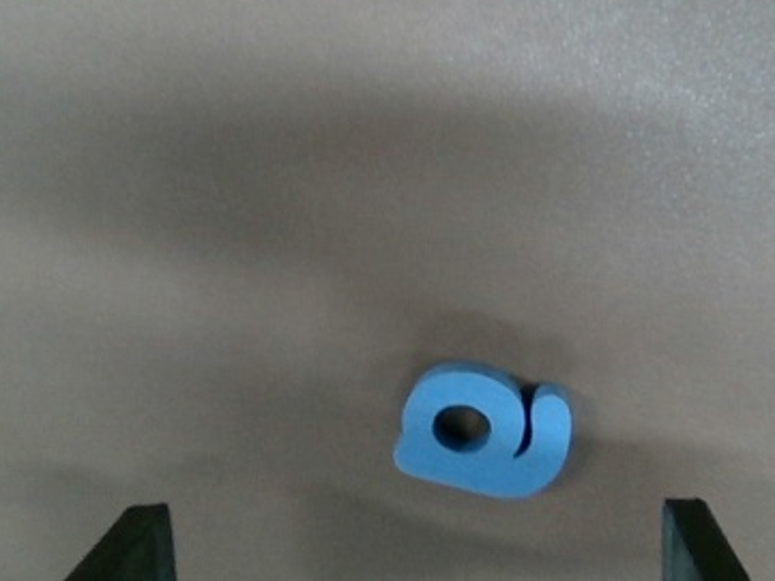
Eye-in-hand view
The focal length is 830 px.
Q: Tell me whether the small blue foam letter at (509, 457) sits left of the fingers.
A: No
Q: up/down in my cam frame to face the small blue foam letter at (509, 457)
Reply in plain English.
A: Up.
